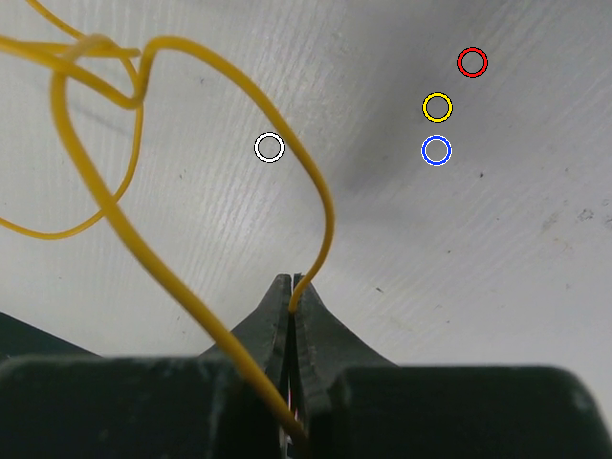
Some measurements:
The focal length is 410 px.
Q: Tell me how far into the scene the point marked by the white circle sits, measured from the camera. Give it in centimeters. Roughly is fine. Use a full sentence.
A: The camera sees the point marked by the white circle at a depth of 16 centimetres.
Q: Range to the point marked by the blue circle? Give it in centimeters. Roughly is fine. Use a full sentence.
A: From where the picture was taken, the point marked by the blue circle is about 14 centimetres away.
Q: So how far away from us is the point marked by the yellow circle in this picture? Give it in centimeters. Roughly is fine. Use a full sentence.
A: The point marked by the yellow circle appears at a camera distance of 13 centimetres.
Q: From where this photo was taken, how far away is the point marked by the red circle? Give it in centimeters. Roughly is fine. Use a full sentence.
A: From the lens, the point marked by the red circle is about 12 centimetres away.
